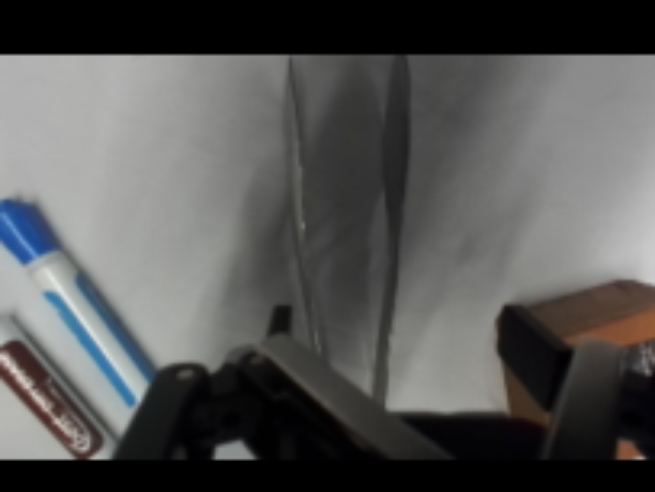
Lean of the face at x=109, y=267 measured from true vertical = 90°
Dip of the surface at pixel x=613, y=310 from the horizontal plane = 89°
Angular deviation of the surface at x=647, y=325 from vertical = 85°
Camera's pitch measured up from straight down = 12°
